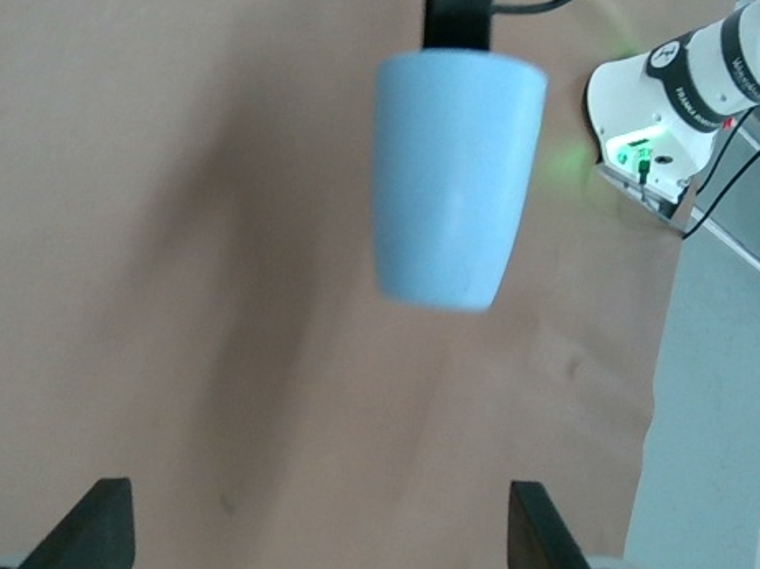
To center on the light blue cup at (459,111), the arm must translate right.
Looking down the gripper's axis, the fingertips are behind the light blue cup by 139 millimetres.
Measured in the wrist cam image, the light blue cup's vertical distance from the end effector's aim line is 127 millimetres up.
